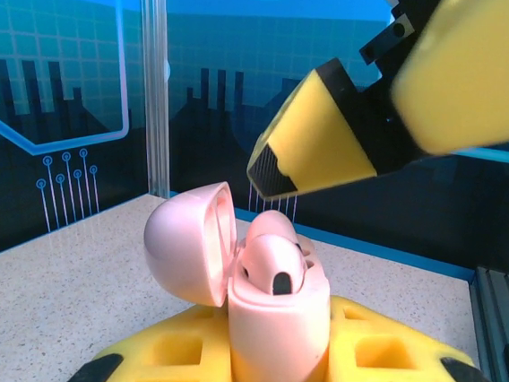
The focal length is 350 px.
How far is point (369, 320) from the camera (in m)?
0.073
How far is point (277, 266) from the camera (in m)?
0.063
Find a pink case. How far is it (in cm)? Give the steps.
Pixel: (196, 258)
Opposite edges: (182, 194), (322, 376)
Size in pixels = √((322 - 182)² + (376 - 194)²) = 230 px
Physical size ≈ 4.4 cm
Distance from the camera = focal length × physical size / size in pixels = 350 × 4.4 / 230 = 6.7 cm
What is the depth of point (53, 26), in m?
0.591
